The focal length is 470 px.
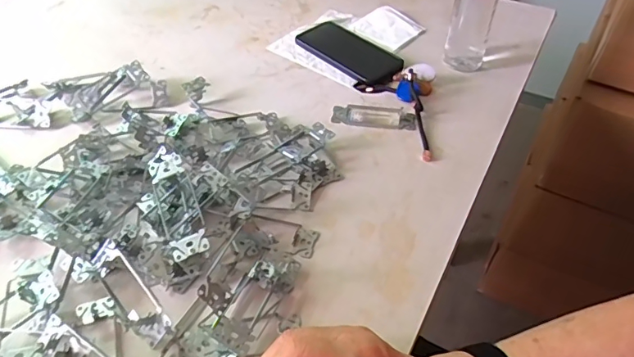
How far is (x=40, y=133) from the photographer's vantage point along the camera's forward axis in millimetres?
586

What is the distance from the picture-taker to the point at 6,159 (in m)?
0.561

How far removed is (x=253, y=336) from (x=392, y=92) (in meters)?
0.394

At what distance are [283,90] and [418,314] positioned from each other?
1.133ft

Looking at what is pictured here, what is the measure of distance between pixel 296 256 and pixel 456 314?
2.876ft

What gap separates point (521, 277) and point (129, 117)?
950 mm

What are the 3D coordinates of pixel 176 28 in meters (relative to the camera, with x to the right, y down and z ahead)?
(-0.226, -0.242, 0.762)

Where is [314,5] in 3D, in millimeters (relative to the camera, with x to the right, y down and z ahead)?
(-3, -296, 809)

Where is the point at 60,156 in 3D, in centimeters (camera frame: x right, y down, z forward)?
(-28.4, -2.4, 52.4)

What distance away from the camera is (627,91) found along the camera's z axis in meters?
0.774

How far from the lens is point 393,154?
575 millimetres

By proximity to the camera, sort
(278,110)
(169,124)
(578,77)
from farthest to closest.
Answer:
(578,77) → (278,110) → (169,124)

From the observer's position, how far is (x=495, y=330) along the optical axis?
119.5 cm

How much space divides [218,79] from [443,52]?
332 millimetres

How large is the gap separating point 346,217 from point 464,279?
2.931 feet

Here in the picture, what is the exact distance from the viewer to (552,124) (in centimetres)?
113.1

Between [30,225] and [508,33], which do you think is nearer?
[30,225]

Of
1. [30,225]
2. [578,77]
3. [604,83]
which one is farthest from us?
[578,77]

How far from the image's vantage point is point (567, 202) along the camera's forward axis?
36.06 inches

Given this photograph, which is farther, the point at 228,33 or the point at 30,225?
the point at 228,33

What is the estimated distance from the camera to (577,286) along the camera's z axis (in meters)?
1.069

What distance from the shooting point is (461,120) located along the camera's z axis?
623mm
